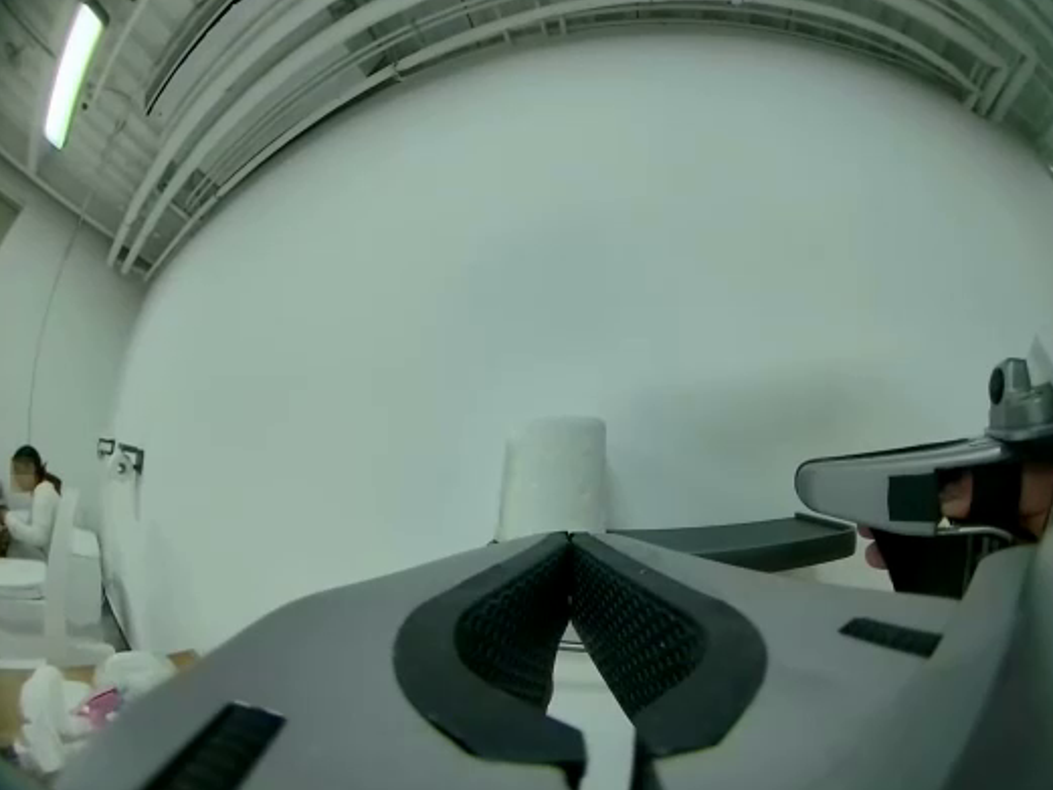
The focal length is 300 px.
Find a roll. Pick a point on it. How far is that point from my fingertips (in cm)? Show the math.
Where the fingertips would meet: at (587, 525), depth ≈ 11.0 cm
Roll: at (552, 473), depth ≈ 21.6 cm
Forward = object depth − fingertip depth = 21.6 − 11.0 = 10.6 cm
Right of the fingertips ≈ -1.8 cm
Down from the fingertips ≈ 1.1 cm
Total distance = √(forward² + right² + down²) = √(10.6² + (-1.8)² + 1.1²) = 10.8 cm
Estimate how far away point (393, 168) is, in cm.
60.9
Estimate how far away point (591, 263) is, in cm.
39.5
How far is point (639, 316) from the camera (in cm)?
36.0
